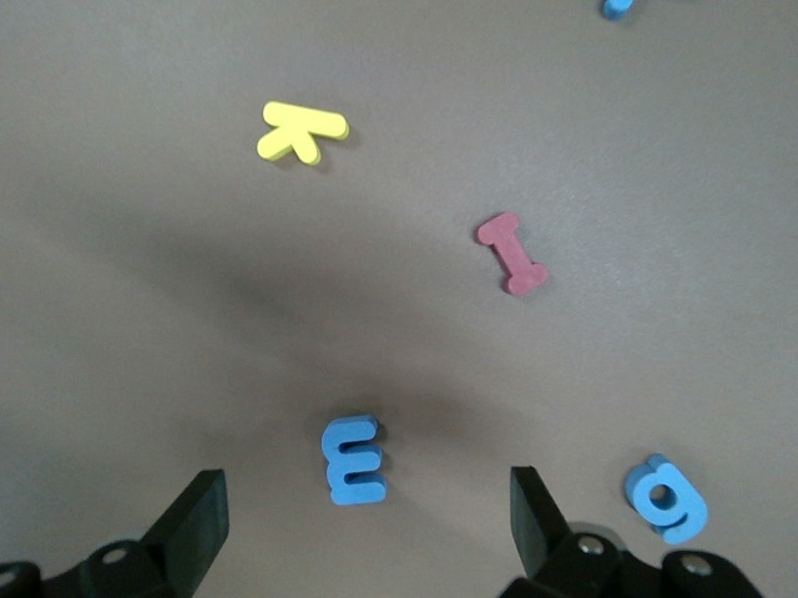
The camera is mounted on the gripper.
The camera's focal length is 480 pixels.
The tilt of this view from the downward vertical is 8°.
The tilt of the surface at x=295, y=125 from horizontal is 3°.
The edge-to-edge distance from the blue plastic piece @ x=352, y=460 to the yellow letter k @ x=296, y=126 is 4 inches.
